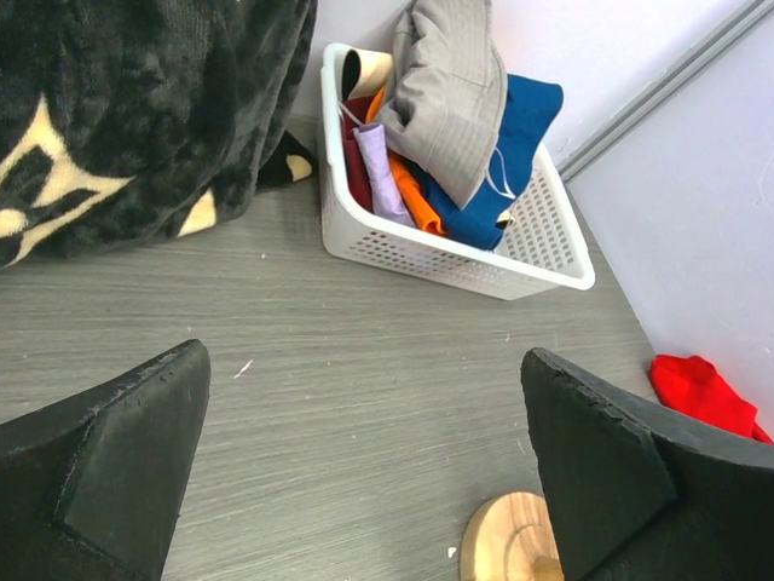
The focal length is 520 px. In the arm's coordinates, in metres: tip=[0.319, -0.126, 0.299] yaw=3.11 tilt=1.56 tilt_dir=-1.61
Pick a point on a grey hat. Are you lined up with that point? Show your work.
Grey hat: at (440, 115)
Where the gripper would land, going straight down: (154, 557)
Gap right in the picture ~ 0.135 m
Gap up in the picture ~ 0.369 m
Picture right, in the arm's axes = (cos(yaw), sin(yaw)) = (cos(3.11), sin(3.11)) = (-1.000, 0.032)
Picture up, in the arm's axes = (-sin(yaw), cos(yaw)) = (-0.032, -1.000)
Move = gap right * picture right + gap up * picture up = 0.135 * (-1.000, 0.032) + 0.369 * (-0.032, -1.000) = (-0.147, -0.365) m
Target = tip + move = (0.319, -0.126) + (-0.147, -0.365) = (0.172, -0.491) m
Length of the move = sqrt((-0.147)**2 + (-0.365)**2) = 0.393 m
Lined up (within 0.02 m)? 0.393 >= 0.02, so no
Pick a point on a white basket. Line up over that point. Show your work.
White basket: at (437, 254)
Where the gripper would land, going straight down: (154, 557)
Gap right in the picture ~ 0.186 m
Gap up in the picture ~ 0.284 m
Picture right, in the arm's axes = (cos(yaw), sin(yaw)) = (cos(3.11), sin(3.11)) = (-1.000, 0.032)
Picture up, in the arm's axes = (-sin(yaw), cos(yaw)) = (-0.032, -1.000)
Move = gap right * picture right + gap up * picture up = 0.186 * (-1.000, 0.032) + 0.284 * (-0.032, -1.000) = (-0.195, -0.278) m
Target = tip + move = (0.319, -0.126) + (-0.195, -0.278) = (0.124, -0.404) m
Length of the move = sqrt((-0.195)**2 + (-0.278)**2) = 0.340 m
Already lined up (within 0.02 m)? 0.340 >= 0.02, so no
